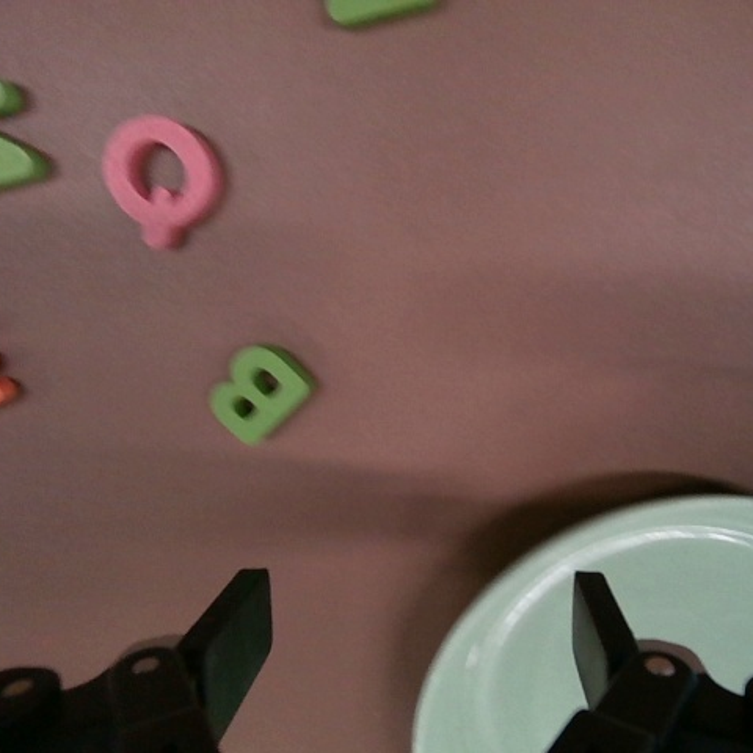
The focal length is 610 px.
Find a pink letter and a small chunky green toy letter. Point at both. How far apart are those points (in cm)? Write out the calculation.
Pink letter: pixel (165, 212), depth ≈ 18.8 cm
Small chunky green toy letter: pixel (270, 385), depth ≈ 20.8 cm
Gap across the image ≈ 6.0 cm
Depth gap = 20.8 - 18.8 = 2.0 cm
Total distance = √(gap across the image² + depth gap²) = √(6.0² + 2.0²) = 6.3 cm
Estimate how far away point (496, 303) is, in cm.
20.5
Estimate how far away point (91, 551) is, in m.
0.23
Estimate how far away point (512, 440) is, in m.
0.22
